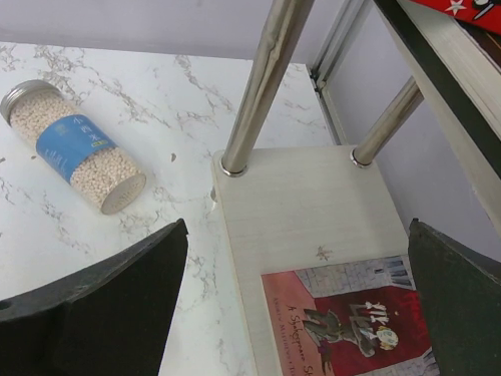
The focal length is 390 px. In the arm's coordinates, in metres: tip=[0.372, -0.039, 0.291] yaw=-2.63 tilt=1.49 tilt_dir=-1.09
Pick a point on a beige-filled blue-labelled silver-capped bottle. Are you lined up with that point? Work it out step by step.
Beige-filled blue-labelled silver-capped bottle: pixel (73, 146)
Going straight down, the gripper lands at: (206, 364)
Error right in the picture ≈ -0.156 m
Error up in the picture ≈ 0.172 m
Picture right, in the arm's axes = (cos(yaw), sin(yaw)) = (cos(-2.63), sin(-2.63)) = (-0.872, -0.490)
Picture up, in the arm's axes = (-sin(yaw), cos(yaw)) = (0.490, -0.872)
Move = error right * picture right + error up * picture up = -0.156 * (-0.872, -0.490) + 0.172 * (0.490, -0.872) = (0.220, -0.074) m
Goal = tip + move = (0.372, -0.039) + (0.220, -0.074) = (0.592, -0.113) m
Distance to move = sqrt(0.220^2 + (-0.074)^2) = 0.232 m
Lined up (within 0.02 m)? 0.232 >= 0.02, so no
